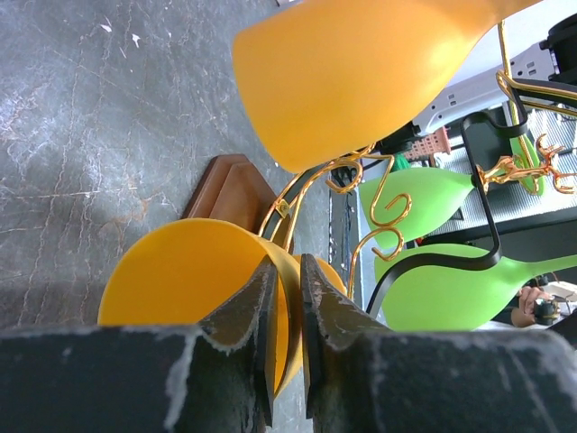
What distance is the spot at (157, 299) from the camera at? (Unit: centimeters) 14.4
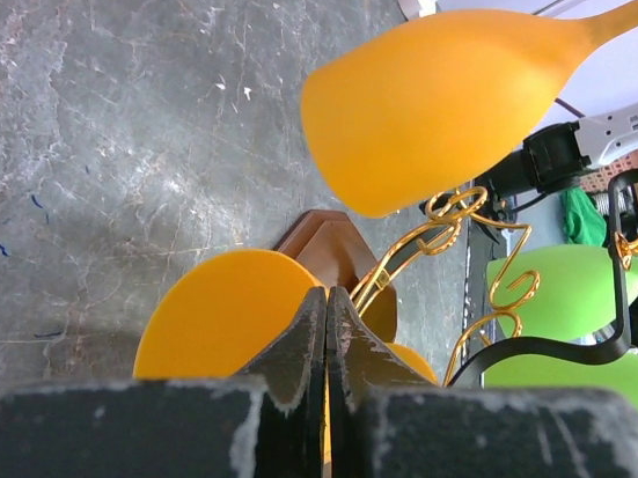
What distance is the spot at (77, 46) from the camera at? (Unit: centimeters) 25.3
